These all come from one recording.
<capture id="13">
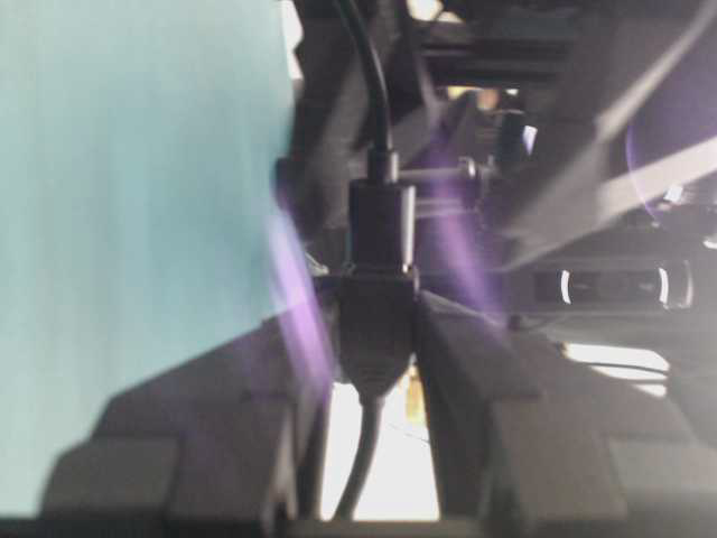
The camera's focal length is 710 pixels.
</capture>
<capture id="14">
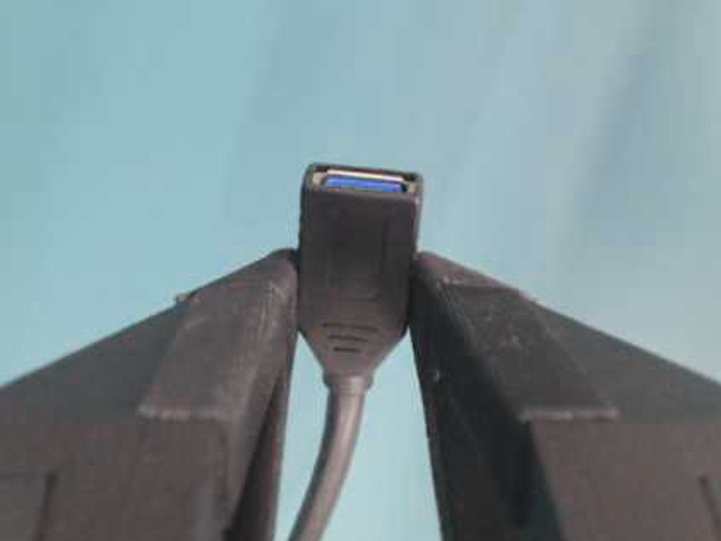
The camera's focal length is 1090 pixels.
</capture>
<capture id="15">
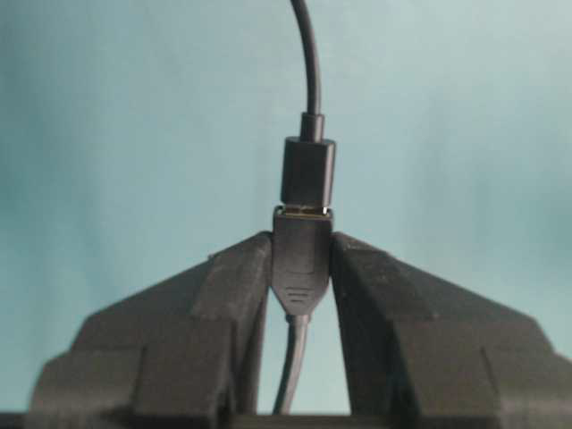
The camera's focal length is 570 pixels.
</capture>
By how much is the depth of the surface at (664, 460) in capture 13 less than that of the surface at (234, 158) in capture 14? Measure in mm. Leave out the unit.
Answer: 226
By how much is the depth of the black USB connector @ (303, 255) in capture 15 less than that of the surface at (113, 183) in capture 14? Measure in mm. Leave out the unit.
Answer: 132
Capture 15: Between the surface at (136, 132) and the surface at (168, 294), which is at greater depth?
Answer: surface at (136, 132)
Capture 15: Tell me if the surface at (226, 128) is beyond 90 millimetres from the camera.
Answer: Yes
